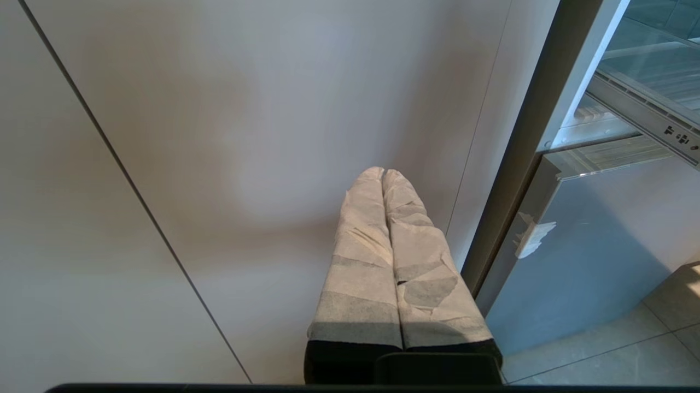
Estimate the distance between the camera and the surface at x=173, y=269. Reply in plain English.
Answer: The distance between the lens and the surface at x=173, y=269 is 523 millimeters.
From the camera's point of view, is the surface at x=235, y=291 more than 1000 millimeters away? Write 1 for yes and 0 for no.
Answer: 0
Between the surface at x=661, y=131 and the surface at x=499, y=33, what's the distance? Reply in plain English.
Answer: Taking depth into account, the surface at x=661, y=131 and the surface at x=499, y=33 are 244 millimeters apart.
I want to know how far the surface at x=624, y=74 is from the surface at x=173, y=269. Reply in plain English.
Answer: The 3D distance between the surface at x=624, y=74 and the surface at x=173, y=269 comes to 704 millimeters.
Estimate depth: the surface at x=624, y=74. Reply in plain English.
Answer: The distance between the lens and the surface at x=624, y=74 is 495 millimeters.
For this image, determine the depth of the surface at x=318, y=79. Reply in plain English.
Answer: The depth of the surface at x=318, y=79 is 384 millimeters.
